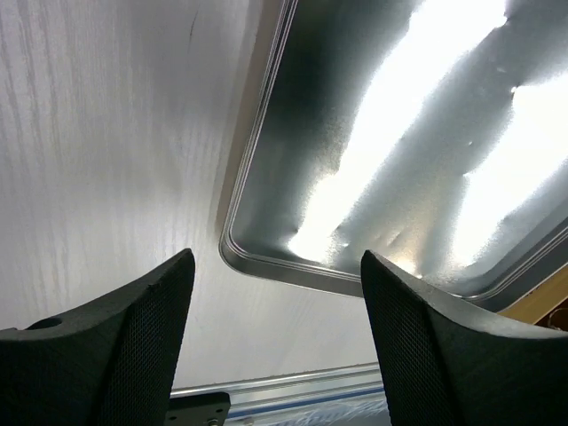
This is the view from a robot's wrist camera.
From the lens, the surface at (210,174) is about 16.4cm away.
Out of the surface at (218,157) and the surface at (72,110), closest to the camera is the surface at (72,110).
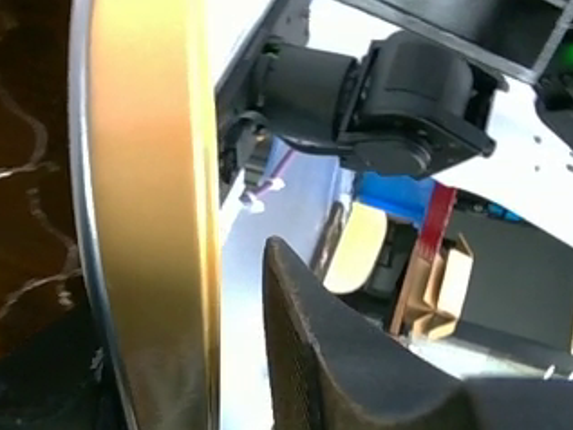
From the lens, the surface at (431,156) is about 43.6cm away.
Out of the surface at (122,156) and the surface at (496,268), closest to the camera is the surface at (122,156).
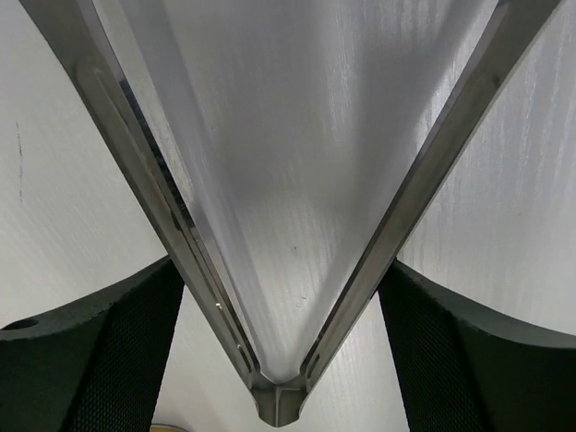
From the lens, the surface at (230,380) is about 21.2cm away.
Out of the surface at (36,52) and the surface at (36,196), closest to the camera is the surface at (36,52).
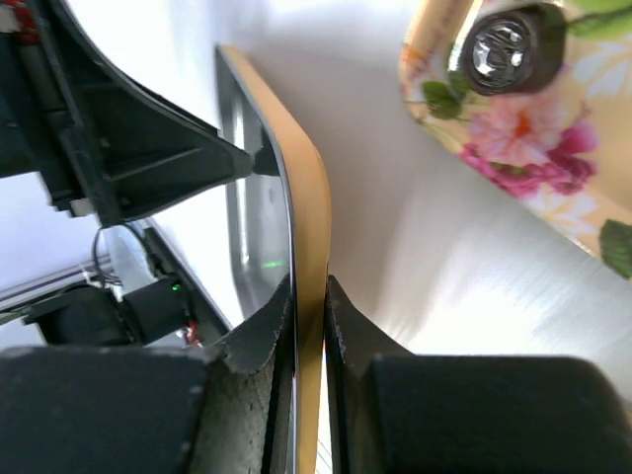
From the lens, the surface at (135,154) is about 18.7cm away.
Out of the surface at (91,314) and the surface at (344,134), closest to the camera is the surface at (344,134).
